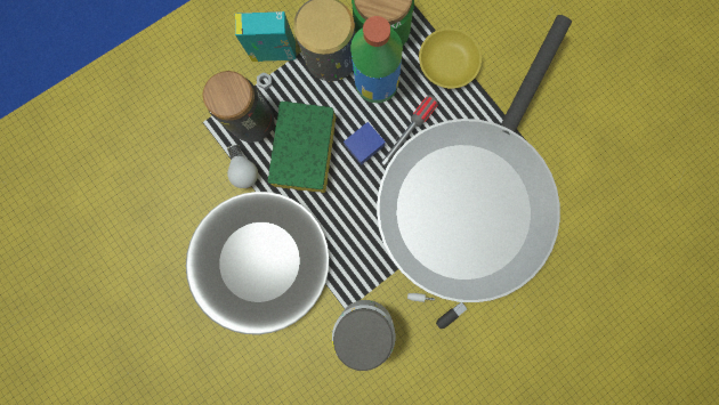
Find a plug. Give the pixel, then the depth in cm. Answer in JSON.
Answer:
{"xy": [451, 316], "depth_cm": 69.5}

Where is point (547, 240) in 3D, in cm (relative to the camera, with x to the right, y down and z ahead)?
(24.7, 4.9, 67.4)

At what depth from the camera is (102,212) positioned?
0.737 meters

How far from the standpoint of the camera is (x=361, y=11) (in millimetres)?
643

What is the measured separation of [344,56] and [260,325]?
363 millimetres

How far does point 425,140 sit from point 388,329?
252 mm

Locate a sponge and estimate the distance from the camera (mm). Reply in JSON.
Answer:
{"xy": [301, 147], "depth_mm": 694}

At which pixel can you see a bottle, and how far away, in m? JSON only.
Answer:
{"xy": [377, 59], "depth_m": 0.598}

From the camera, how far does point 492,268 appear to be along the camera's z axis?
2.315 feet

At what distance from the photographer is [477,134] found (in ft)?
2.307

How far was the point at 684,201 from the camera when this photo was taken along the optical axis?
0.710 meters

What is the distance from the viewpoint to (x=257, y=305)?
0.710 metres

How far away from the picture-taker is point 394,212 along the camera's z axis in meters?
0.712

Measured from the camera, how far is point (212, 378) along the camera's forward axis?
27.95 inches

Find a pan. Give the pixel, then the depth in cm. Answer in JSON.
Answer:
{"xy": [473, 200], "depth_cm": 71.6}

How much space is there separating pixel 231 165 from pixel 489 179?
0.348 metres

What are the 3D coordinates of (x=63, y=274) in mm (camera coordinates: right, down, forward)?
(-387, 93, 730)

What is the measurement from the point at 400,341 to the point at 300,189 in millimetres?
244
